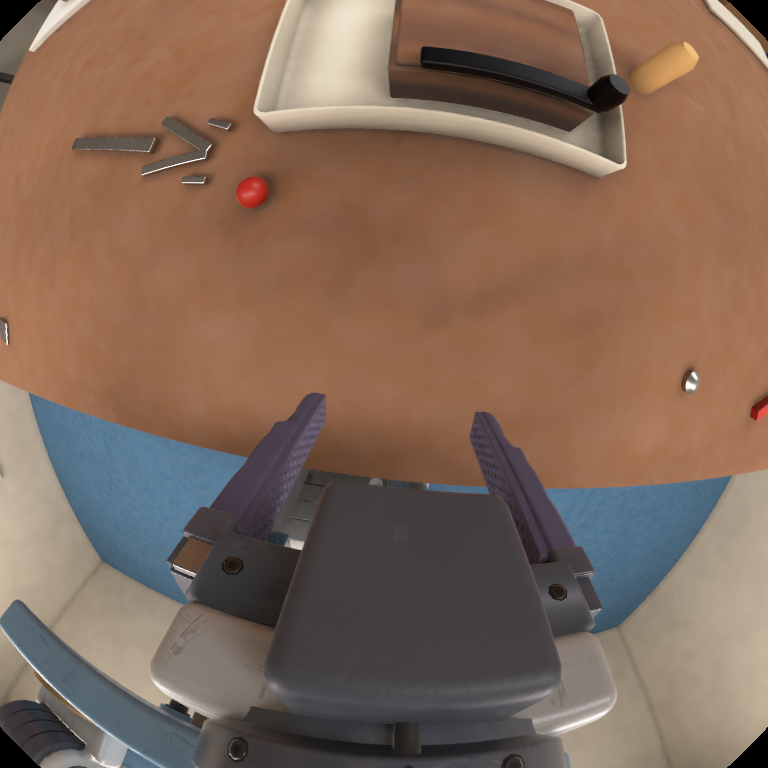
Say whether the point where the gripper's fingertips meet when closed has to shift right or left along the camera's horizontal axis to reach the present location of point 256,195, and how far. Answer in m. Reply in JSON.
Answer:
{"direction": "left", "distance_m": 0.108}

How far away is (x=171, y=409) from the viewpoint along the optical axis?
292 millimetres

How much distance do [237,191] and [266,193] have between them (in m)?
0.02

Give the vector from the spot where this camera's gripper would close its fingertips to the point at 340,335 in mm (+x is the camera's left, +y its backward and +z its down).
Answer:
(45, -88, -58)

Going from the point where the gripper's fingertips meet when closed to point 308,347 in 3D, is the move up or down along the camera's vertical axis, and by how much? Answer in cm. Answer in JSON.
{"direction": "up", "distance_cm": 4.9}

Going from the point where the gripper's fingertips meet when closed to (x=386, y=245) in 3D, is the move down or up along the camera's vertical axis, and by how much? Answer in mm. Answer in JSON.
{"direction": "up", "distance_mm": 127}

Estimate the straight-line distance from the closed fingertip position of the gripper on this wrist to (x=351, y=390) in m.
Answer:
0.11

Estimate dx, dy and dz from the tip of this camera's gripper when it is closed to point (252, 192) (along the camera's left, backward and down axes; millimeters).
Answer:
(111, -27, -167)

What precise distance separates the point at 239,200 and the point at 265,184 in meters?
0.02

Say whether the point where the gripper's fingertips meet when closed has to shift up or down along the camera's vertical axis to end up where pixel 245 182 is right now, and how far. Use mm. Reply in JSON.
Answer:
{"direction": "up", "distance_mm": 176}

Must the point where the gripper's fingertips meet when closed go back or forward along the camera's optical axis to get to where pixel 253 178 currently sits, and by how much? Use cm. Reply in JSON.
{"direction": "forward", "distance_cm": 2.5}

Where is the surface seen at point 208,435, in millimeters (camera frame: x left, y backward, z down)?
(192, -299, 56)

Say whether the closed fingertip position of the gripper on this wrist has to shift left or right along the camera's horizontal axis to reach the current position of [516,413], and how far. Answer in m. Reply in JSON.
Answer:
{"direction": "right", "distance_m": 0.115}

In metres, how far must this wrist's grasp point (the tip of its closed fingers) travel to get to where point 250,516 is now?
0.10

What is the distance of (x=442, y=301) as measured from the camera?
0.792ft

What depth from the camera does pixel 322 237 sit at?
229 mm

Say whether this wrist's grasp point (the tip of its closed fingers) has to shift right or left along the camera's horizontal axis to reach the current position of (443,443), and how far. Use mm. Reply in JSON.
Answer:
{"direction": "right", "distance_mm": 47}

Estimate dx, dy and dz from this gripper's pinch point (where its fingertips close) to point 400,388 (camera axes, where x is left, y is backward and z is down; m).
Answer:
(-0.006, -0.101, -0.014)

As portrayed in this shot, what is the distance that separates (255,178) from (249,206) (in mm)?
24

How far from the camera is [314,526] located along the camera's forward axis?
0.128ft
